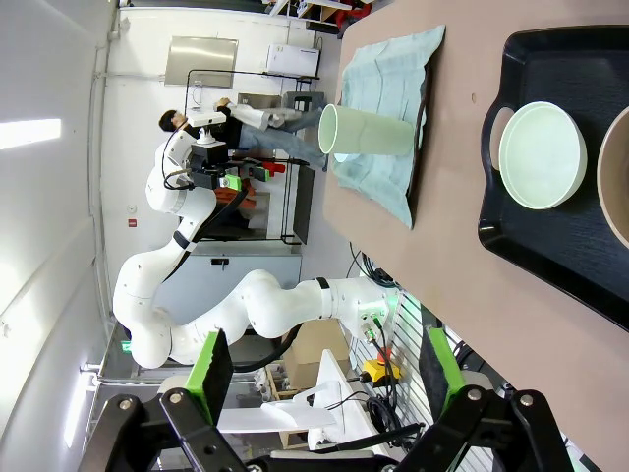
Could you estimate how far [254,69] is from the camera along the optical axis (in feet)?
12.423

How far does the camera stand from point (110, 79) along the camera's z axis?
3.483 metres

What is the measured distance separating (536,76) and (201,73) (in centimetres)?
411.1

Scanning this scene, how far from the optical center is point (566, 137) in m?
0.279

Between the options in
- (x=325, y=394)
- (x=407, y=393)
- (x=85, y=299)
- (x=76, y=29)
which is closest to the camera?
(x=407, y=393)

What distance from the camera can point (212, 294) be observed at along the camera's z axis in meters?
4.243

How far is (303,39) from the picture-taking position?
3.794m

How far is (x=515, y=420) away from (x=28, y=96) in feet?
11.472

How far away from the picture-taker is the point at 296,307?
0.888 metres

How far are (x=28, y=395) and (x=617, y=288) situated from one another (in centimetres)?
359.7

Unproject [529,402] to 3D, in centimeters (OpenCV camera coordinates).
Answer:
(6.2, 4.7, 8.5)

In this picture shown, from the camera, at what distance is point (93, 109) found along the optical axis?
11.272ft

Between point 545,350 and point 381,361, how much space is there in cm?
62.0

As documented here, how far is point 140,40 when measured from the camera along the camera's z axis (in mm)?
3392

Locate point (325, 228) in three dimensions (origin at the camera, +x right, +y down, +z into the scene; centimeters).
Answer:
(7.0, -15.7, 355.7)

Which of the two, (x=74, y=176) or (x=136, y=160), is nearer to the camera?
(x=74, y=176)

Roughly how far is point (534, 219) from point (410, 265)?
0.964 feet

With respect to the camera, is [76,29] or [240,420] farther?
[76,29]

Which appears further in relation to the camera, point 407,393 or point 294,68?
point 294,68

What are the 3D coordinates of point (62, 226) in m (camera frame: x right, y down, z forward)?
(-2.683, -0.185, 3.050)

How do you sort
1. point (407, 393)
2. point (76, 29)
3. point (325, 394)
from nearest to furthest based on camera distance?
point (407, 393), point (325, 394), point (76, 29)

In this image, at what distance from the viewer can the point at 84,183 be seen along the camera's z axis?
11.541ft

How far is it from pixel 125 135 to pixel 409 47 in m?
4.163
